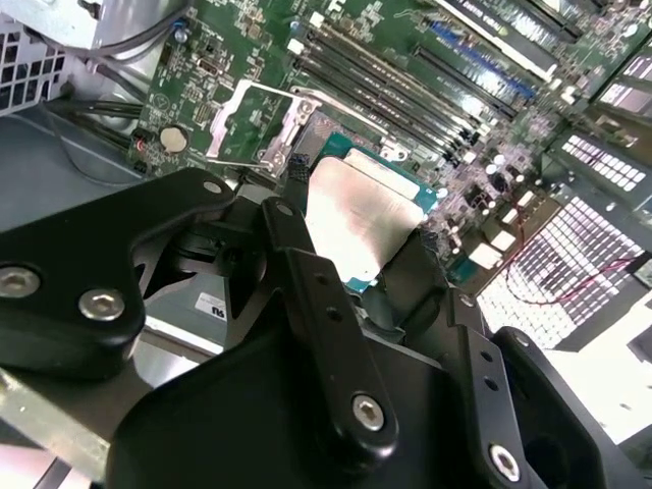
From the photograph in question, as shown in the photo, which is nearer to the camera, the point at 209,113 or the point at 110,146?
the point at 209,113

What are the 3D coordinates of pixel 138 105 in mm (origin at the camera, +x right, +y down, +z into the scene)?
(-147, -108, 317)

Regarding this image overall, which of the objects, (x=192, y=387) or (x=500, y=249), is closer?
(x=192, y=387)

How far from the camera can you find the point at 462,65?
0.284m

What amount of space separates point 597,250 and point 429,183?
0.419 ft

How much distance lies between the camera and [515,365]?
0.102m

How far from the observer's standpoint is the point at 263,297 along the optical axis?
0.093 meters

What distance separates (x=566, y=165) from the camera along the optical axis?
293 millimetres

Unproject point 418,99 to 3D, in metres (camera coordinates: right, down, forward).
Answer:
(0.069, -0.105, 0.296)

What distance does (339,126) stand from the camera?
308 mm

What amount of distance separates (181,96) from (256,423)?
0.961ft

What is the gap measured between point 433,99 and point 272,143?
123 millimetres

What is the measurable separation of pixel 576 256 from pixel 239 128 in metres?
0.257

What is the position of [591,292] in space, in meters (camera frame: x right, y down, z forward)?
(0.163, 0.031, 0.244)

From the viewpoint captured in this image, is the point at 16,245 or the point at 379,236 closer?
the point at 16,245

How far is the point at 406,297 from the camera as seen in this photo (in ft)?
0.453

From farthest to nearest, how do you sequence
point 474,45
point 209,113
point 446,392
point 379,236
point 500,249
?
point 500,249
point 209,113
point 474,45
point 379,236
point 446,392

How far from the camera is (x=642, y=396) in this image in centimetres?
48.4

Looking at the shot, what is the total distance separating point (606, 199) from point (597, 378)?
31.4 centimetres

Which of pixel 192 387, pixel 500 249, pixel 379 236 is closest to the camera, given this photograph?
pixel 192 387

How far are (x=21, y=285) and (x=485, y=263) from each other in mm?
328

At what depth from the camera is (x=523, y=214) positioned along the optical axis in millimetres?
325

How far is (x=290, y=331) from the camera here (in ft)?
0.257
